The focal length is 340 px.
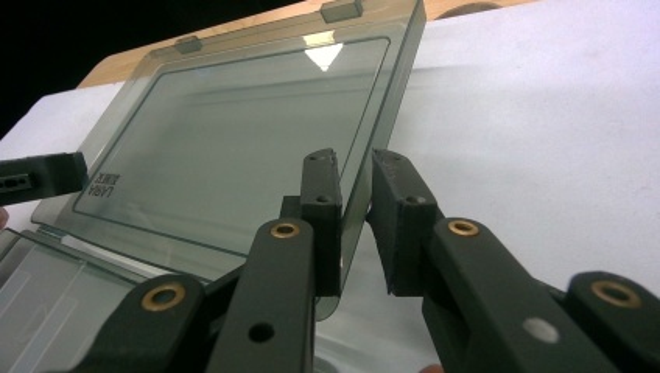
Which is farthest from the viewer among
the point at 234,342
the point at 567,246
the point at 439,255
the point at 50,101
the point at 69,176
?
the point at 50,101

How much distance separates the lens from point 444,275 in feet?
0.213

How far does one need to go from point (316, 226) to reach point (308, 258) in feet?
0.051

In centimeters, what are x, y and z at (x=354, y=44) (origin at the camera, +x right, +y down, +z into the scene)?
(1.3, -7.7, 18.3)

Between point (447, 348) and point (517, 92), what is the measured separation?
0.370ft

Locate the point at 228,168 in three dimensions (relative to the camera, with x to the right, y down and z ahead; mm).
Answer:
(-52, -9, 175)

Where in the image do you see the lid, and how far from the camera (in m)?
(234, 132), 0.189 m

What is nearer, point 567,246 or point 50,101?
point 567,246

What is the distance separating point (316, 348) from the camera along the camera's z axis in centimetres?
11.6

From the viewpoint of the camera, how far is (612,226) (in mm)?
98

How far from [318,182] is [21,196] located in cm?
19.9

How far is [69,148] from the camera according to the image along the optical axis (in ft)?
1.053

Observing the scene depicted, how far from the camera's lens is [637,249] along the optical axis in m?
0.092

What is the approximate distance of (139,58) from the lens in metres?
0.433

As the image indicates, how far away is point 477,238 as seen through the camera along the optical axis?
0.068m

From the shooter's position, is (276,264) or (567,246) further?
(567,246)

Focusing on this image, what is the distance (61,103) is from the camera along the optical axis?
0.414 metres

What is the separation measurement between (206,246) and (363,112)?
0.092 m
